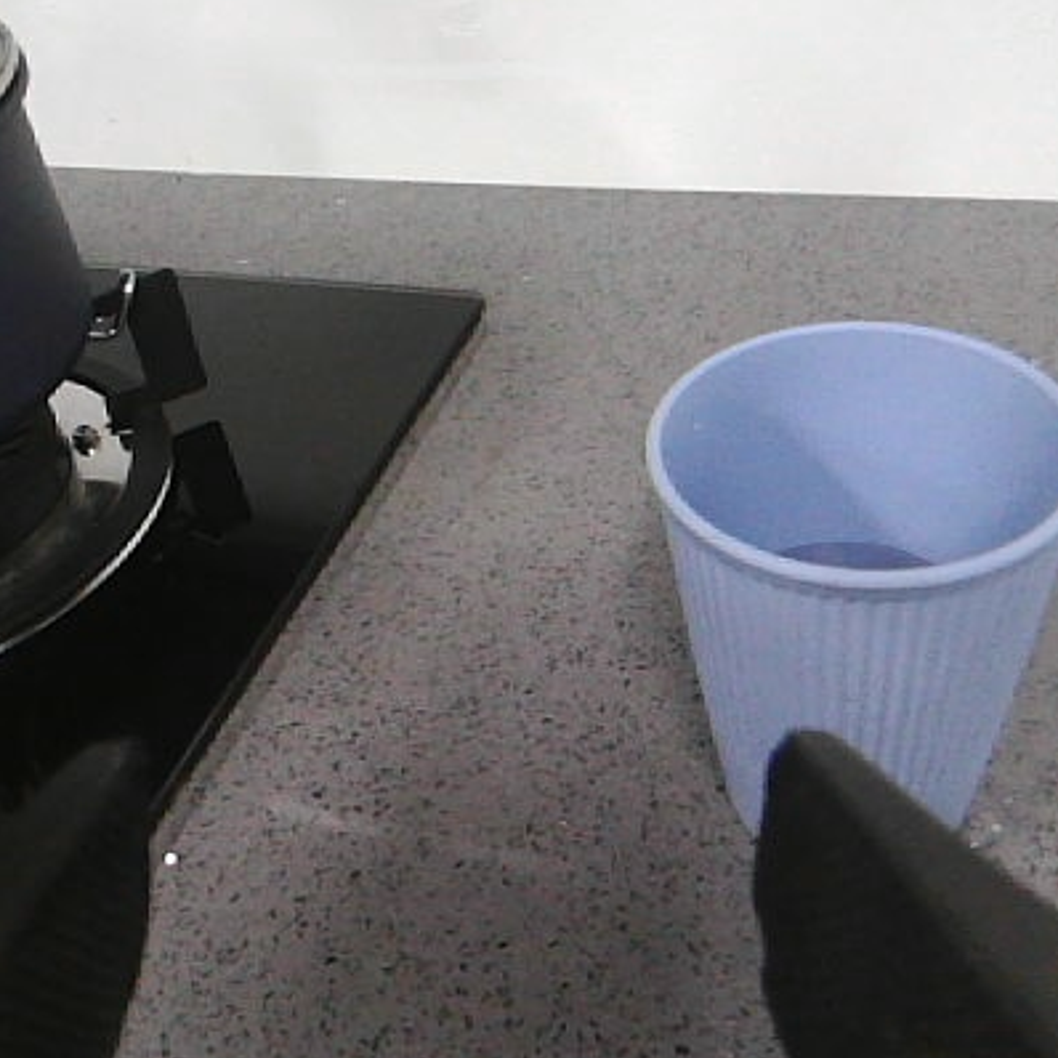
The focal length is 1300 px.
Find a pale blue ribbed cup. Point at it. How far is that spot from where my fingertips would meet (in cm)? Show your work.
Where the fingertips would meet: at (477, 830), depth: about 11.7 cm
Pale blue ribbed cup: at (875, 485), depth: about 30.0 cm
Ahead = object depth - fingertip depth = 30.0 - 11.7 = 18.3 cm
Right of the fingertips: about 9.3 cm
Down from the fingertips: about -3.0 cm
Distance = sqrt(ahead^2 + right^2 + down^2) = sqrt(18.3^2 + 9.3^2 + (-3.0)^2) = 20.7 cm
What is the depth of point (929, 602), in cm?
22.6
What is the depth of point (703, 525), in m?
0.241
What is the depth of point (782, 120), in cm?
54.0
